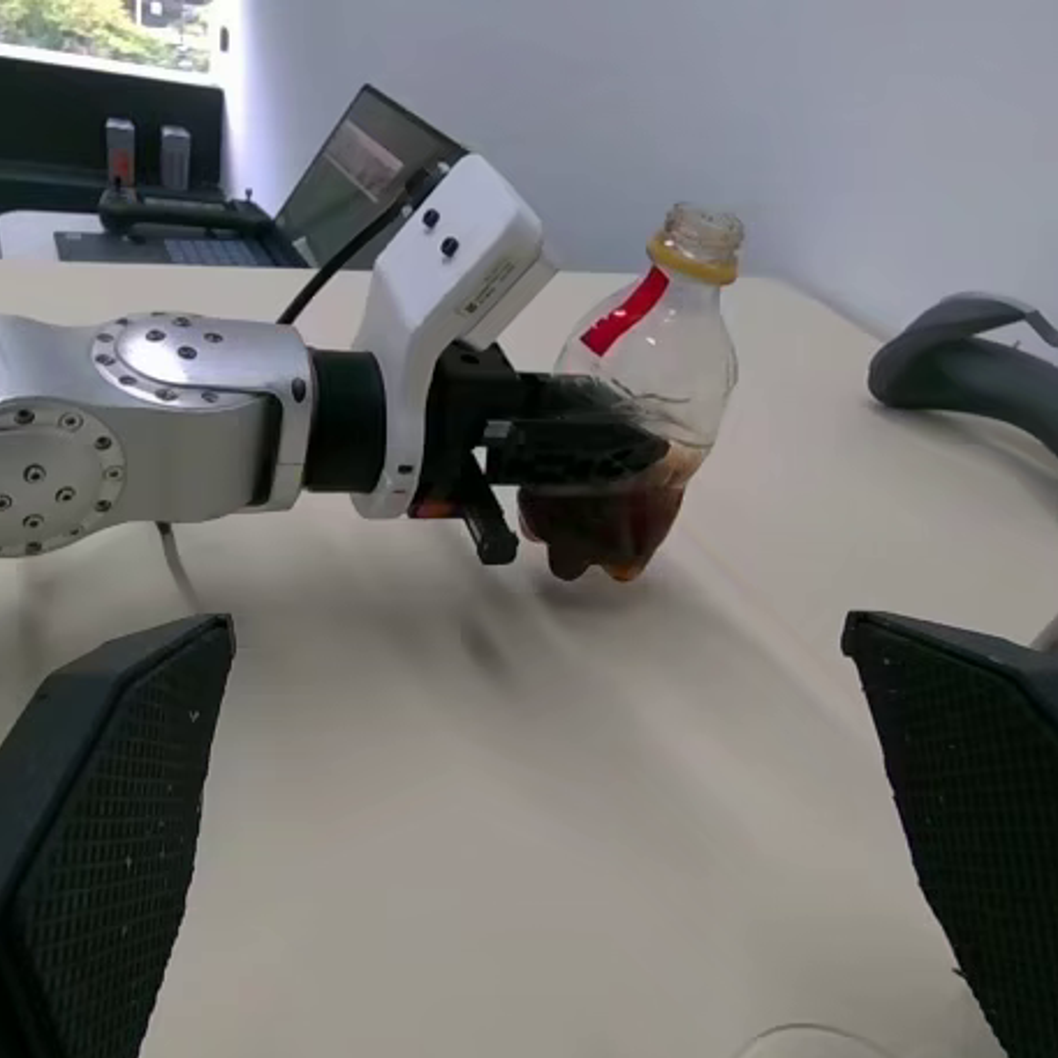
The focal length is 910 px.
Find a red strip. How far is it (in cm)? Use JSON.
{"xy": [612, 325], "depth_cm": 33.7}
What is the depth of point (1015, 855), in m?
0.07
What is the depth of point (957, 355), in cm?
60.1
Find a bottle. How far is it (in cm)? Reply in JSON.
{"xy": [654, 341], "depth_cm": 33.2}
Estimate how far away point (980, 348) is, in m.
0.59
